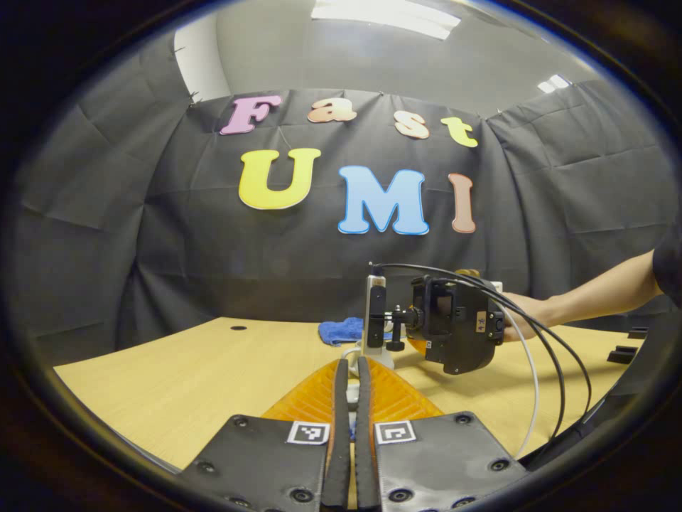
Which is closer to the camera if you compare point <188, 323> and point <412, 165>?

point <188, 323>

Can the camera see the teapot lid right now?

No.

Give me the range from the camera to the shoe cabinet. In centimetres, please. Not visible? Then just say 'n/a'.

n/a

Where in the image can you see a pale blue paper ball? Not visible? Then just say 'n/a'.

n/a

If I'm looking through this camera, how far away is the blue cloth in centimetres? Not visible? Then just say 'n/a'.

61.9

